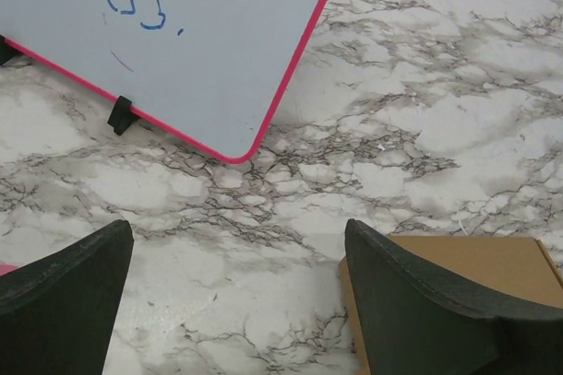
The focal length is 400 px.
[request] In image coordinates, is the cardboard near (504, 263) located right or left of the whiteboard near (175, 28)?
[reply] right
[request] Would moving the gripper ahead by 4 inches leave its fingertips short of the cardboard near (504, 263)?
[reply] no
[request] With respect to the picture, does the whiteboard near (175, 28) head down or up to reach the cardboard near (504, 263)?
[reply] down
